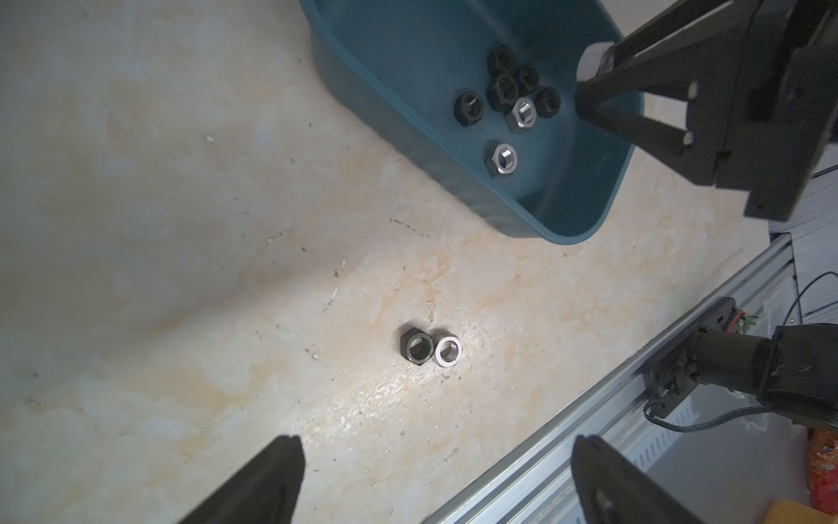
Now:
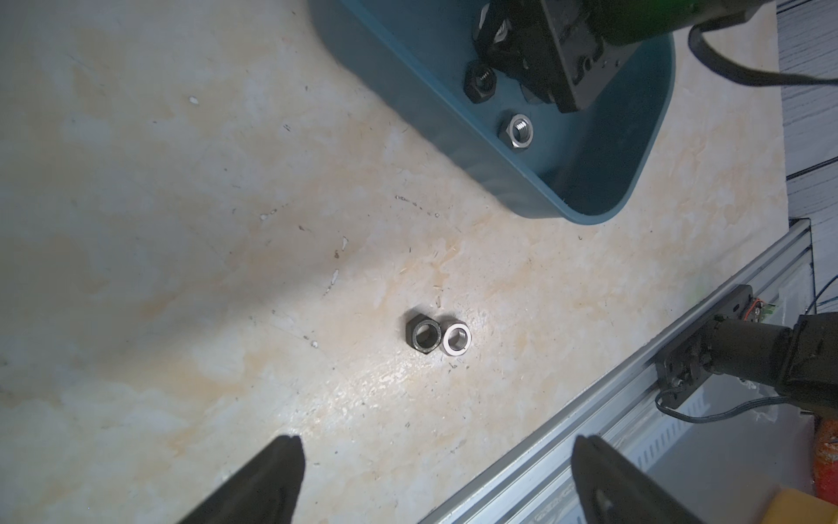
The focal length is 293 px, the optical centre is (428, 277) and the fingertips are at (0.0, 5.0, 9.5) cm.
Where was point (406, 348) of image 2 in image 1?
[400, 360]
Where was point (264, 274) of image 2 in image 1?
[269, 292]
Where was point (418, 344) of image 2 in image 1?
[412, 356]
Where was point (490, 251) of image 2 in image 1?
[479, 268]
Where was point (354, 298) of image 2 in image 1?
[352, 313]
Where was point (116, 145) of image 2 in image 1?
[140, 178]
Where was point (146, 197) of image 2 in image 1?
[165, 223]
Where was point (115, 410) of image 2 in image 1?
[130, 419]
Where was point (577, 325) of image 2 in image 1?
[564, 337]
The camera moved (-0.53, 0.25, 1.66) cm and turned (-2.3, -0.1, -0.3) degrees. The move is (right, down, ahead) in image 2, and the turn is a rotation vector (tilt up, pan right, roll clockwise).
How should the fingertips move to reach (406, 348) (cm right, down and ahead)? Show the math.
In image 1: (400, 360)
Lens distortion: small
Corrected for the turn = (400, 360) rotated by (2.3, 0.1, 0.3) degrees = (400, 347)
Disparity in x = 400 − 406 = -6 px, too small to triangulate
Estimated depth ≈ 21.6 cm
Right of the camera ≈ -1.7 cm
Down from the camera ≈ 4.9 cm
From the fingertips = (right, down, depth) − fingertips = (-1.7, 4.9, 21.6) − (0.0, 5.0, 9.5) = (-1.7, -0.1, 12.1) cm
Is that point where the fingertips would close? no
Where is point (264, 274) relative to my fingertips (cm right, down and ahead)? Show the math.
In image 1: (269, 292)
Lens distortion: small
Corrected for the turn = (269, 292) rotated by (2.3, 0.1, 0.3) degrees = (270, 279)
Disparity in x = 270 − 264 = 6 px, too small to triangulate
Estimated depth ≈ 17.6 cm
Right of the camera = (x − centre x) × depth / focal length = (264 − 428) × 17.6 / 293 = -9.9 cm
Down from the camera = (y − centre y) × depth / focal length = (274 − 277) × 17.6 / 293 = -0.2 cm
From the fingertips = (right, down, depth) − fingertips = (-9.9, -0.2, 17.6) − (0.0, 5.0, 9.5) = (-9.9, -5.2, 8.1) cm
Is that point where the fingertips would close? no
